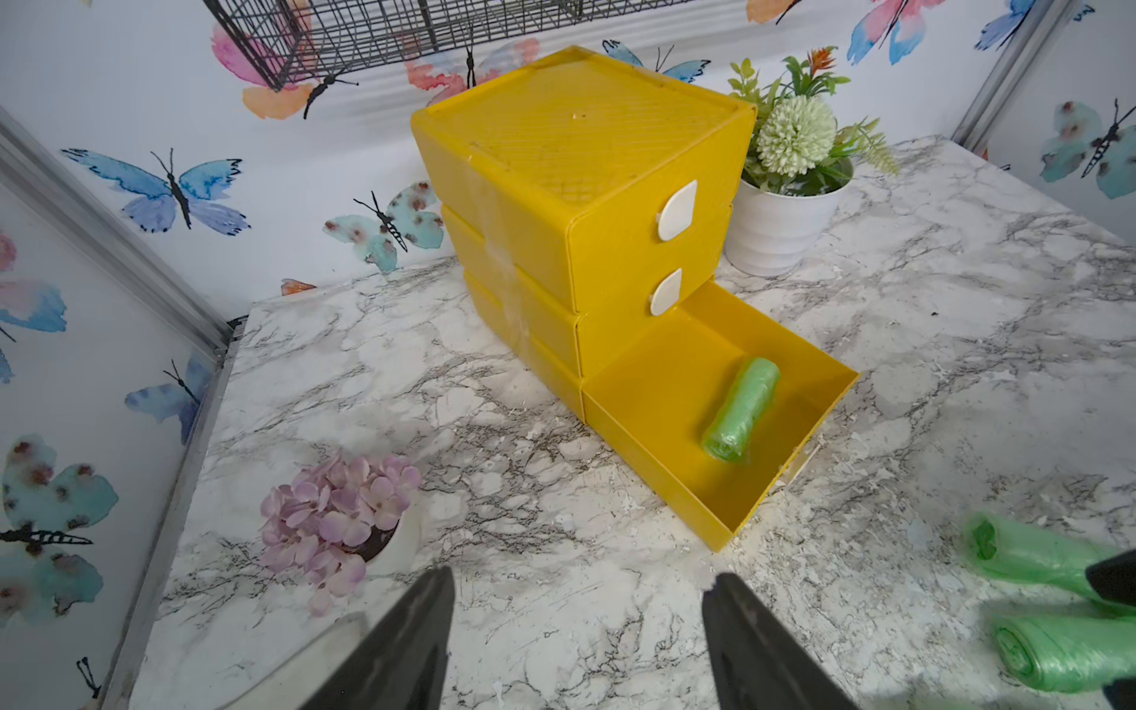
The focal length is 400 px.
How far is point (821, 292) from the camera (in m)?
0.479
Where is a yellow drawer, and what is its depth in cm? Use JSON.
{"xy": [584, 161], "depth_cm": 25.9}
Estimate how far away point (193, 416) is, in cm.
49.5
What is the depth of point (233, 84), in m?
0.377
